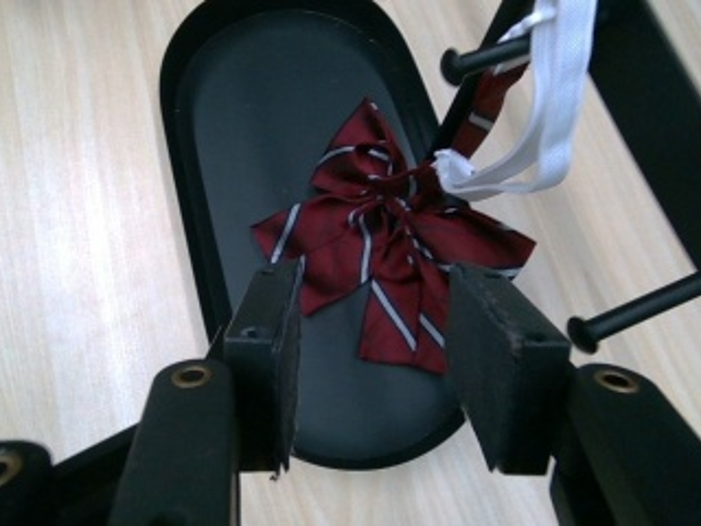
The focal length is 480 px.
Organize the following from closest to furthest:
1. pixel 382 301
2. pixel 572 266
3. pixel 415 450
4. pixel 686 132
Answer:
pixel 686 132 < pixel 415 450 < pixel 382 301 < pixel 572 266

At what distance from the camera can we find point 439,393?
10.72 inches

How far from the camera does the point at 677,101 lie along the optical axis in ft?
0.35

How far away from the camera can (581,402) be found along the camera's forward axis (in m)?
0.07

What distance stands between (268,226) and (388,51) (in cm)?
14.4

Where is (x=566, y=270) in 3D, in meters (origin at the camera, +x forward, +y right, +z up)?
(0.302, 0.134, -0.005)

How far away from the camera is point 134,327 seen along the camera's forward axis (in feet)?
0.87

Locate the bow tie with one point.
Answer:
[391, 257]

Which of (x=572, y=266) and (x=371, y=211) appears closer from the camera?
(x=371, y=211)

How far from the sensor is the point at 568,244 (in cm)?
30.7

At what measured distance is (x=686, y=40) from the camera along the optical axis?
0.36 meters

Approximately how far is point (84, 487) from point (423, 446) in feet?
0.70

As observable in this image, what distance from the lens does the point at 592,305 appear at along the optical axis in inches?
11.75

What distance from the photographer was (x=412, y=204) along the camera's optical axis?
0.788 feet

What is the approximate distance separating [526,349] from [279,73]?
28.7 cm

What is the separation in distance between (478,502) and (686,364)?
0.15 metres

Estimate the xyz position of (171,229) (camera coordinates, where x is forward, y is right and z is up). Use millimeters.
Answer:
(281, -108, 21)
